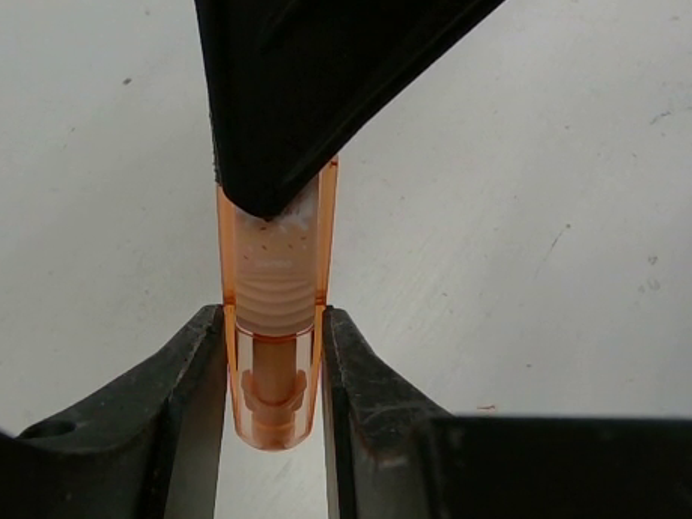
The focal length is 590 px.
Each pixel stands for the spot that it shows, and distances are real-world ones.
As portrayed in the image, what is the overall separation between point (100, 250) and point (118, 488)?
0.34 m

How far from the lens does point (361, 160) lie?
39.0cm

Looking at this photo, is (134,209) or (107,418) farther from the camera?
(134,209)

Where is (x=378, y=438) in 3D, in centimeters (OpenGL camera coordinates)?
(0.4, -2.0, -6.8)

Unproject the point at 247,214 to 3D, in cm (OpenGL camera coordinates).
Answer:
(-2.2, 1.0, -13.0)

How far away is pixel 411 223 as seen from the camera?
0.37 meters

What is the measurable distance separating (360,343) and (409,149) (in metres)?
0.29

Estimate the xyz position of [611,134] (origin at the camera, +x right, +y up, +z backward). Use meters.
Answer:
(0.167, 0.079, -0.385)

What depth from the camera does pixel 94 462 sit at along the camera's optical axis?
0.173 ft

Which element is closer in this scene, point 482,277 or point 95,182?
point 482,277

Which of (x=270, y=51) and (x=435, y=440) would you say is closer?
(x=435, y=440)

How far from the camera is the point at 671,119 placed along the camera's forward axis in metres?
0.39

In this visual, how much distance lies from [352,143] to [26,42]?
0.30 metres

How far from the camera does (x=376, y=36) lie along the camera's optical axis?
101 mm

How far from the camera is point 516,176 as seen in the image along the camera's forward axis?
1.235ft

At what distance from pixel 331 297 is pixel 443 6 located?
0.26 meters

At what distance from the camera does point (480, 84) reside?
0.41m

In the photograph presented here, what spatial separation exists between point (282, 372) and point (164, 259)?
0.812 ft

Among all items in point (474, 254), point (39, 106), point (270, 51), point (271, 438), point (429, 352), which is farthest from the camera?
point (39, 106)

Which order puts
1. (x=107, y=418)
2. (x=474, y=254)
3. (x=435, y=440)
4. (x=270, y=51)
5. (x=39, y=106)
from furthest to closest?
(x=39, y=106), (x=474, y=254), (x=270, y=51), (x=107, y=418), (x=435, y=440)

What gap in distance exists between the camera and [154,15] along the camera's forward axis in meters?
0.47

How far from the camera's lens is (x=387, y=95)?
108 mm

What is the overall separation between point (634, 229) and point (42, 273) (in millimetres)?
366
